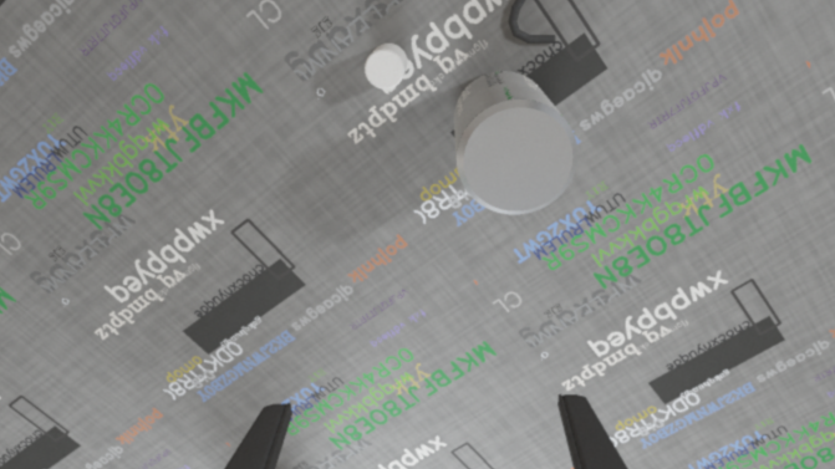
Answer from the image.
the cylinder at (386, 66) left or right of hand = left
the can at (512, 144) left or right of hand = right
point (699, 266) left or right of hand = right
